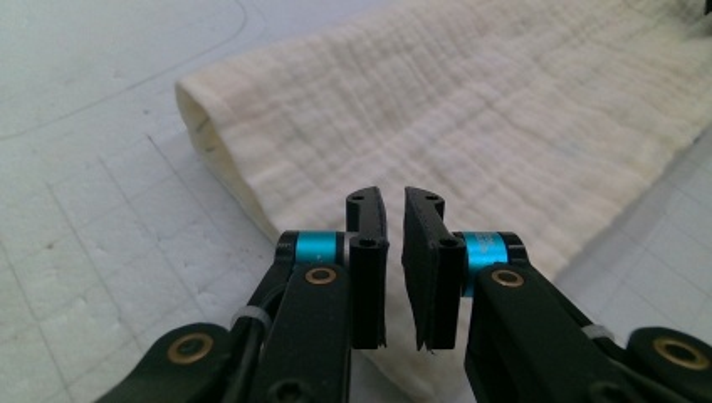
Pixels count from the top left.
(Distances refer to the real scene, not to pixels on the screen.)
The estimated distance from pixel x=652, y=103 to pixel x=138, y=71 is 0.25m.
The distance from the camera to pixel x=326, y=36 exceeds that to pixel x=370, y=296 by 0.07m.
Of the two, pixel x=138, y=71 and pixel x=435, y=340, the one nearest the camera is pixel x=435, y=340.
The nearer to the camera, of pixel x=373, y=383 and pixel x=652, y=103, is pixel x=373, y=383.
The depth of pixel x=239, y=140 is 0.12m.
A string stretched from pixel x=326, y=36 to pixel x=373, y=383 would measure 0.12m.
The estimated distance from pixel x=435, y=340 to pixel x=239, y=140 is 0.09m.
